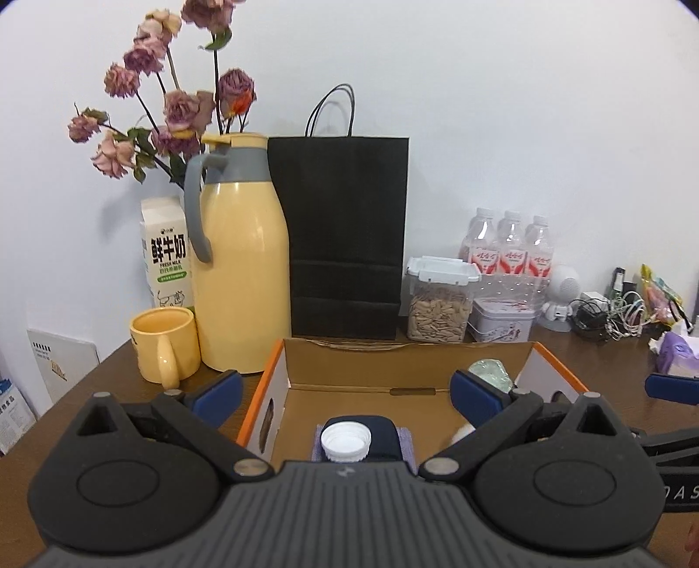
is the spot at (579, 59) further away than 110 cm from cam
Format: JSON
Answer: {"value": false}
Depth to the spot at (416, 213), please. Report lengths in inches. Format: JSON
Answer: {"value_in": 23.7}
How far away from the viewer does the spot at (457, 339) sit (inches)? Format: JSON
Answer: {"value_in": 20.6}
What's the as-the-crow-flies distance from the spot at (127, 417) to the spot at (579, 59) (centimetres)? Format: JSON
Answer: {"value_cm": 91.4}
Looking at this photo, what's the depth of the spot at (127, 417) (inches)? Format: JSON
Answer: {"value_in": 2.8}
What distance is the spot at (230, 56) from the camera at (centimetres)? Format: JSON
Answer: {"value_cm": 51.0}
